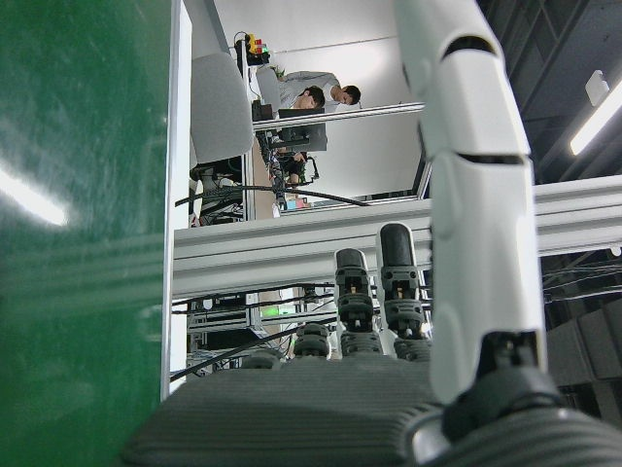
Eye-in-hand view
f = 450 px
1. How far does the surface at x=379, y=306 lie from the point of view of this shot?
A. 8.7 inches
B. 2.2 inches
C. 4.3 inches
A
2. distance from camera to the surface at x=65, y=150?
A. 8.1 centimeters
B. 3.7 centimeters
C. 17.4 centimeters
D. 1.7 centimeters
C
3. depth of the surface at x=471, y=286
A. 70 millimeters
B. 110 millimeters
A
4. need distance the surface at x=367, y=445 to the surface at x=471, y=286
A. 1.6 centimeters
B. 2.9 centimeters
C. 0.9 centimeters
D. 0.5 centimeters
B
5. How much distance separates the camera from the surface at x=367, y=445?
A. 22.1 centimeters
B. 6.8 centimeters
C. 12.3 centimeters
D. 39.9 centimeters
B
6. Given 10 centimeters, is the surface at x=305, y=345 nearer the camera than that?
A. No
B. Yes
A
